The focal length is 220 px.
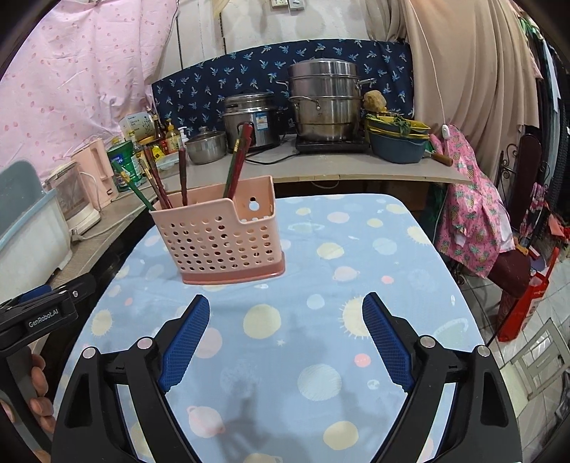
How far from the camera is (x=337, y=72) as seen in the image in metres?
0.580

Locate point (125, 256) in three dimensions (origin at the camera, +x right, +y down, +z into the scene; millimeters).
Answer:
(-543, 59, 600)

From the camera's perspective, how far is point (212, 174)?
719 mm

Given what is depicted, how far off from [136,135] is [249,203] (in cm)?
103.8

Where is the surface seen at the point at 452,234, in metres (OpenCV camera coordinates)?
(0.664, -0.021, 0.703)

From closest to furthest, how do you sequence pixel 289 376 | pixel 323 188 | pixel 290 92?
pixel 289 376
pixel 323 188
pixel 290 92

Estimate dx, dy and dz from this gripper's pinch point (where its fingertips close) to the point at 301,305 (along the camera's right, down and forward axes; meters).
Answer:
(0.020, 0.056, 0.170)

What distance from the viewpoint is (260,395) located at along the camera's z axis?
202mm

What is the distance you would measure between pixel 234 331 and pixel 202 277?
119 mm

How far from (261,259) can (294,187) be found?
1.201 ft

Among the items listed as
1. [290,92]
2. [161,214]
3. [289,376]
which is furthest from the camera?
[290,92]

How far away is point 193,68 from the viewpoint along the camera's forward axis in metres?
0.847

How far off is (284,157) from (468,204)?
2.433ft

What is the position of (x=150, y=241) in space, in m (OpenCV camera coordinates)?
(-0.344, 0.005, 0.485)

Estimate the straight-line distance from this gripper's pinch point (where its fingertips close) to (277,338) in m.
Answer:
0.161

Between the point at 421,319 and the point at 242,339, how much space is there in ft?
0.797

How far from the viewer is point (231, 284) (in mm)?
349

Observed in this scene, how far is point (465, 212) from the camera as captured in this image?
63.2 centimetres

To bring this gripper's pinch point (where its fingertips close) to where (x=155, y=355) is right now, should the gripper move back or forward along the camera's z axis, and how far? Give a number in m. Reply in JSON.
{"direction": "back", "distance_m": 0.067}

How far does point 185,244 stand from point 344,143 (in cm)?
67.0

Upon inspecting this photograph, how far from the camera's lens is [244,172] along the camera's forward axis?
2.269ft

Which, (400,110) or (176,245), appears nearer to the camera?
(176,245)

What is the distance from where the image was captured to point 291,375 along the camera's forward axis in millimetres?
220

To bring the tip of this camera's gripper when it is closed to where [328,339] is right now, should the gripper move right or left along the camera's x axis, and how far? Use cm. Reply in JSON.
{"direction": "right", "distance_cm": 5.2}

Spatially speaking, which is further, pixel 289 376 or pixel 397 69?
pixel 397 69

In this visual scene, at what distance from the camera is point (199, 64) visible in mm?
834

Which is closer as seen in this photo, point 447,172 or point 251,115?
point 447,172
